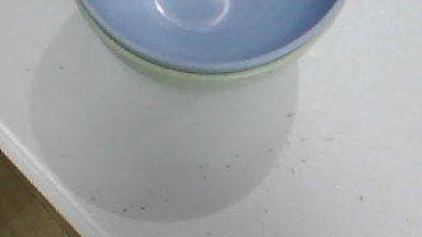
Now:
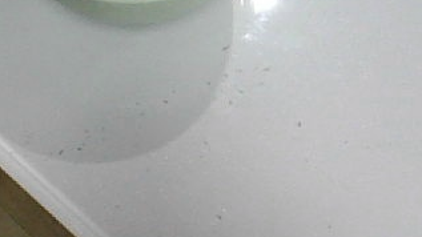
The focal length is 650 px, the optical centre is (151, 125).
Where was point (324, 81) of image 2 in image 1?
[387, 156]
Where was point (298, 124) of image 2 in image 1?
[359, 198]
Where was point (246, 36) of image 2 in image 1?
[311, 105]
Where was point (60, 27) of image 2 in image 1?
[130, 86]
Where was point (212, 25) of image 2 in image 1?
[277, 92]
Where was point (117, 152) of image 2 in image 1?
[179, 214]
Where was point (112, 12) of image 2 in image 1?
[183, 83]
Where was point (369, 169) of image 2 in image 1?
out of view
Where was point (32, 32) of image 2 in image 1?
[103, 90]
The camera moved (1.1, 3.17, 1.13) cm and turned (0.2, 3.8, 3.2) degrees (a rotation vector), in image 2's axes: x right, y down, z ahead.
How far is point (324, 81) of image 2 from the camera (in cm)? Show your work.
Match in image 1: (387, 156)
Lens distortion: small
Without the rotation = (387, 156) rotated by (-0.2, -3.8, -3.2) degrees = (341, 146)
Disparity in y = 146 − 81 = 65 px
Pixels from centre = 146 − 125 = 21 px
Depth = (focal length × move down − pixels from centre × move ahead) / disparity = (650 × 3.17 − 21 × 1.13) / 65 = (2060.5 − 23.73) / 65 = 2036.77 / 65 = 31.3 cm
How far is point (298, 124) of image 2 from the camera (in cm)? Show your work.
Match in image 1: (359, 198)
Lens distortion: small
Without the rotation = (359, 198) rotated by (-0.2, -3.8, -3.2) degrees = (316, 189)
Disparity in y = 189 − 124 = 65 px
Pixels from centre = 189 − 125 = 64 px
Depth = (focal length × move down − pixels from centre × move ahead) / disparity = (650 × 3.17 − 64 × 1.13) / 65 = (2060.5 − 72.32) / 65 = 1988.18 / 65 = 30.6 cm
